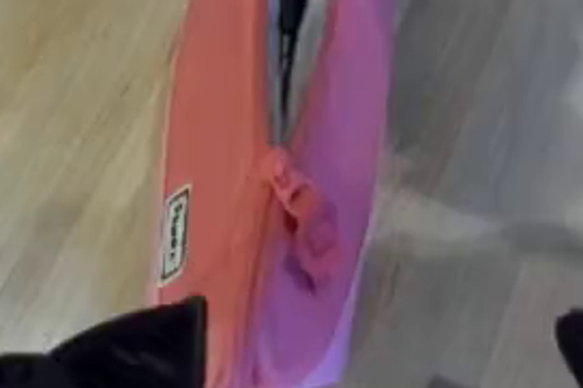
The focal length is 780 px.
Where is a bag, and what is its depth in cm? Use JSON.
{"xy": [283, 54], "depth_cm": 26.3}
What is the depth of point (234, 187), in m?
0.255
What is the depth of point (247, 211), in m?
0.248
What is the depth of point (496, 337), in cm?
32.9
